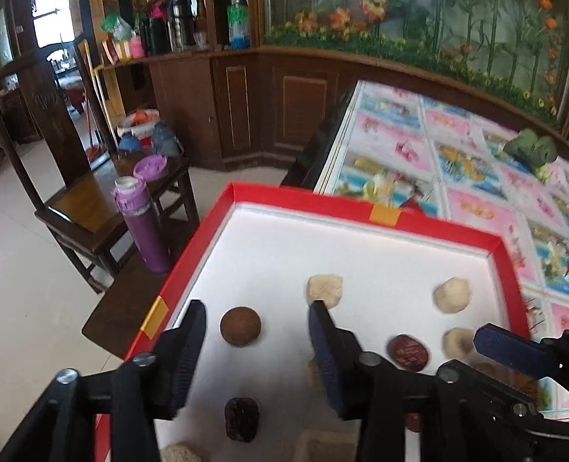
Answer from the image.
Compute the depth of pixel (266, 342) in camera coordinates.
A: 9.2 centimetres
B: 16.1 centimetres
B: 16.1 centimetres
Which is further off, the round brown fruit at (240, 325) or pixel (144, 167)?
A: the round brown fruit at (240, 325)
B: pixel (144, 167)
B: pixel (144, 167)
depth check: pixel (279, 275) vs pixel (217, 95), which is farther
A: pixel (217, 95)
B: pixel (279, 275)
A: pixel (217, 95)
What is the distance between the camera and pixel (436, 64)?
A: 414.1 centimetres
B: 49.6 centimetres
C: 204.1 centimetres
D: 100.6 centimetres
D: 100.6 centimetres
